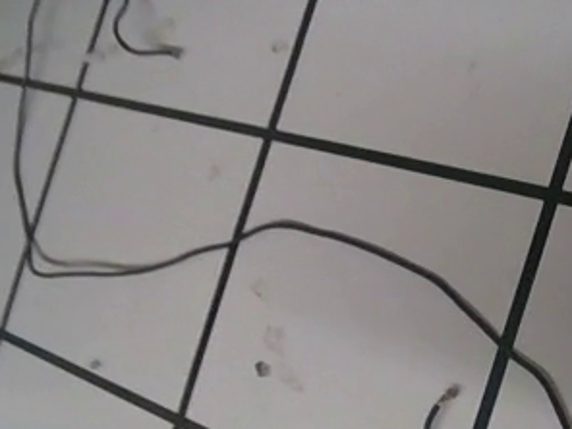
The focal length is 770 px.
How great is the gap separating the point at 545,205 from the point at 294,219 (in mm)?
81

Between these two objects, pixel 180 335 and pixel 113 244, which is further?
pixel 113 244

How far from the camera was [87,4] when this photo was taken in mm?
329

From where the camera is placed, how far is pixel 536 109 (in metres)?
0.21

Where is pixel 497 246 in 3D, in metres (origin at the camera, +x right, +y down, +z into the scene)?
(0.059, 0.009, 0.207)

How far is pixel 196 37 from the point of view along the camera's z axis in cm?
29.0

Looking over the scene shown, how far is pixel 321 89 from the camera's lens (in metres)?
0.25

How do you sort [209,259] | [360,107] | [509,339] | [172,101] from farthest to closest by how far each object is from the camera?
[172,101]
[209,259]
[360,107]
[509,339]

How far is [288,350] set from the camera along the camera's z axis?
0.24 metres

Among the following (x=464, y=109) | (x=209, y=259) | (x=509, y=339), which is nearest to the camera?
(x=509, y=339)

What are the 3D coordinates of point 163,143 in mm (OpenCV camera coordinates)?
(-44, -25, 288)

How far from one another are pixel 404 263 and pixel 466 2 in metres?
0.08

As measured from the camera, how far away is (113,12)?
1.047 ft

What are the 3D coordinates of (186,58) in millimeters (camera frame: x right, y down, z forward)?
(-35, -56, 291)

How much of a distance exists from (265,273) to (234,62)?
0.255 ft

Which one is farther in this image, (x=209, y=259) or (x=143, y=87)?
(x=143, y=87)

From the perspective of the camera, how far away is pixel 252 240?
25.5 cm

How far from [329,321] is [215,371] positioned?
0.149ft

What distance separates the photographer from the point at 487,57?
0.729 ft

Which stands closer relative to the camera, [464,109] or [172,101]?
[464,109]

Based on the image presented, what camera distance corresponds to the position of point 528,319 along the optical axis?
197 millimetres

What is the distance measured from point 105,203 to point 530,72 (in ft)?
0.54

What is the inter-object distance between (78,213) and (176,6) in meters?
0.09
